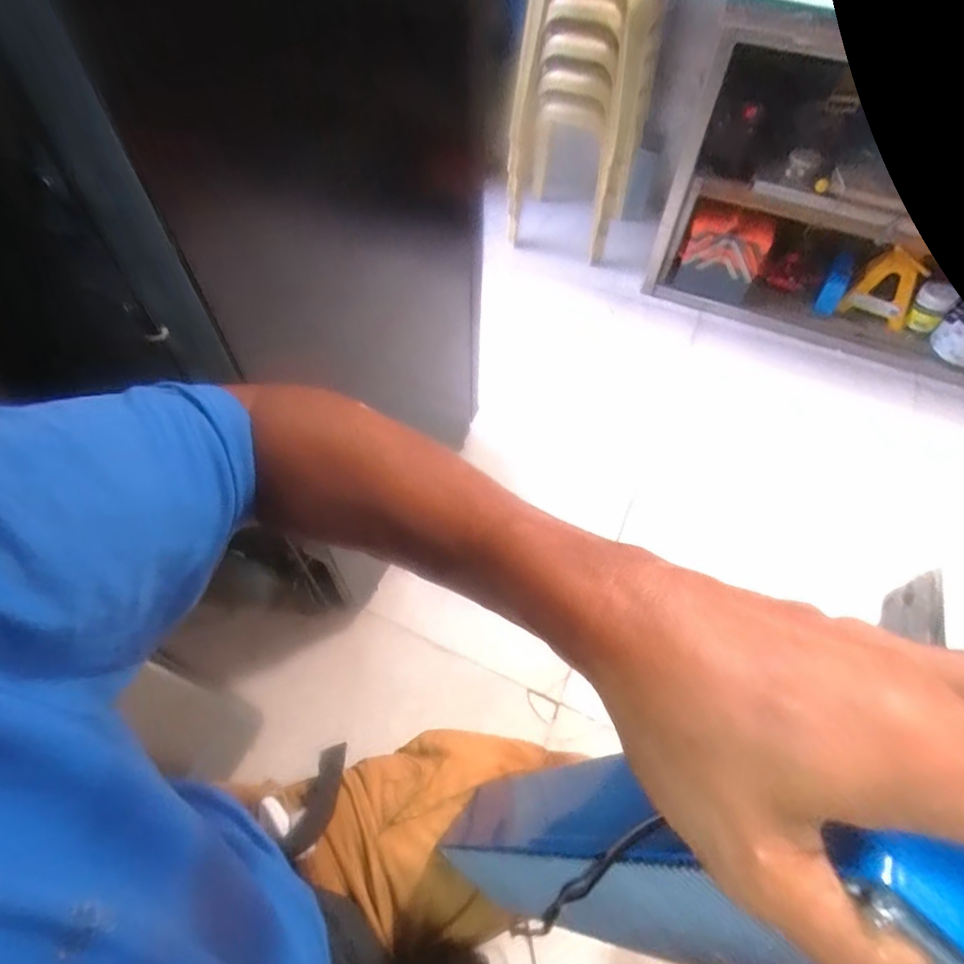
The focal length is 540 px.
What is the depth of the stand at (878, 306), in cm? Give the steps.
Endpoints: (904, 247), (871, 315)
Physical size: about 18.5 cm
Apparent size = sqrt((904 - 871)^2 + (315 - 247)^2) = 76 px
Depth = focal length * physical size / apparent size = 540 * 18.5 / 76 = 131.4 cm
